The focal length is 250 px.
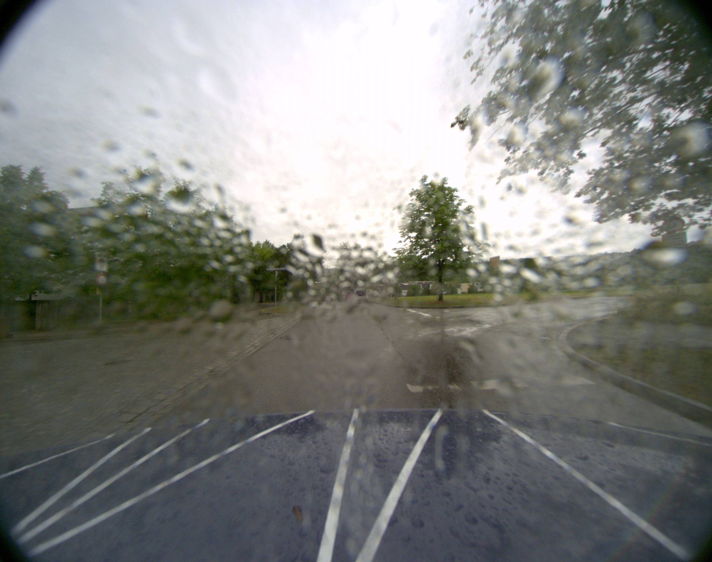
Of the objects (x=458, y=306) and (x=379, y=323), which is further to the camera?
(x=458, y=306)

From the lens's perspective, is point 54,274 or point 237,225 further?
point 237,225

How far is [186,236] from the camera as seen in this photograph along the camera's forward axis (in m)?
17.7

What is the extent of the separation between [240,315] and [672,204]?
18002 millimetres

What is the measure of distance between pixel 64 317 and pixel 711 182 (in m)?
22.3

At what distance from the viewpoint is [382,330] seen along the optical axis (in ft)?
29.5

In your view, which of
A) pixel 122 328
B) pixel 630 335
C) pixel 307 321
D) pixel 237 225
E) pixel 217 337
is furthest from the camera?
pixel 237 225

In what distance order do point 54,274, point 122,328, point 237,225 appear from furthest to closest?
1. point 237,225
2. point 54,274
3. point 122,328

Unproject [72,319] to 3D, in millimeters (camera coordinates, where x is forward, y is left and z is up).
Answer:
(13282, 15148, -1900)

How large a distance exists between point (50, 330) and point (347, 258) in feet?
118

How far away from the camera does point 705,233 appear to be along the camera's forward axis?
4305 mm

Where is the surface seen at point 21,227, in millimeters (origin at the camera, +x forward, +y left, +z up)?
(13828, 18570, 3103)

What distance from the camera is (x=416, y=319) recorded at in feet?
37.8

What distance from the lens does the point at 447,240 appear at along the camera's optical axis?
16072 mm

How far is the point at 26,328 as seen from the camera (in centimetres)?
1419

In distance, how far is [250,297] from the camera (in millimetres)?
28875

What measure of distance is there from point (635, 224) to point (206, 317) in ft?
62.8

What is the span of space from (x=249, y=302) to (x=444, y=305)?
67.3 ft

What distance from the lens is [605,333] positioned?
7056 millimetres

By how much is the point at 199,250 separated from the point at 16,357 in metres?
10.9

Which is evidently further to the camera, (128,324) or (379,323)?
(128,324)

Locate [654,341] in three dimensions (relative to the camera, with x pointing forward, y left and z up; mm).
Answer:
(6011, -7143, -1387)

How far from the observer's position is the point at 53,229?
1480 cm
